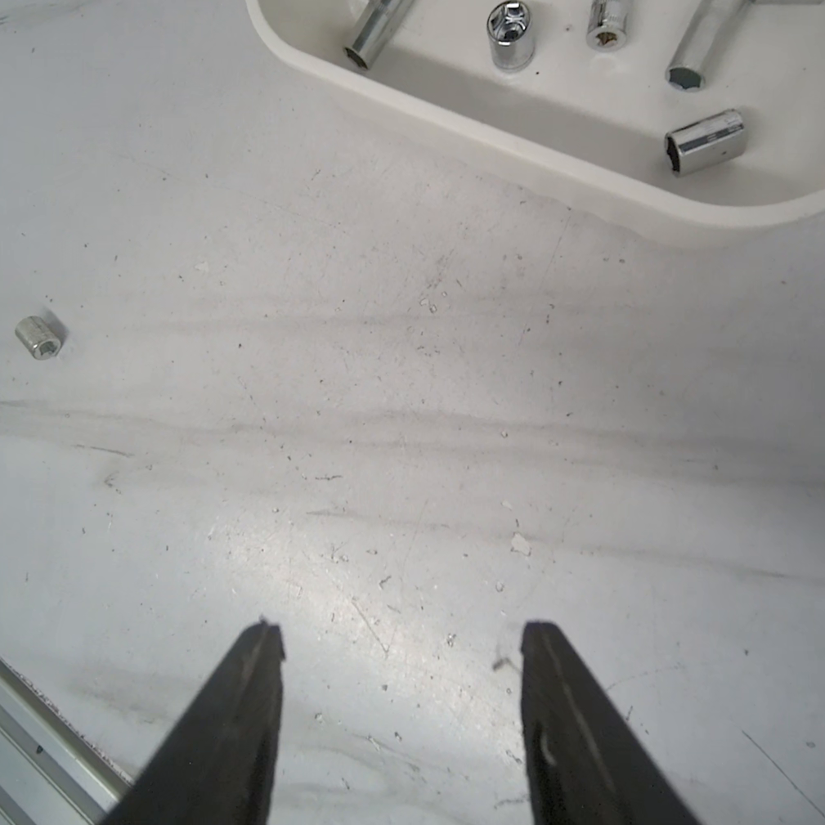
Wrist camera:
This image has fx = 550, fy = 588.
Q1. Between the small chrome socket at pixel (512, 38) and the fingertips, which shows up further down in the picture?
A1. The fingertips.

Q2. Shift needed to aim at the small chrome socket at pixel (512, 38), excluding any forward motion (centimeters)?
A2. right by 4.7 and up by 9.1

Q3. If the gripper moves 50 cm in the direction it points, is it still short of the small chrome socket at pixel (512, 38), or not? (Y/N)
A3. N.

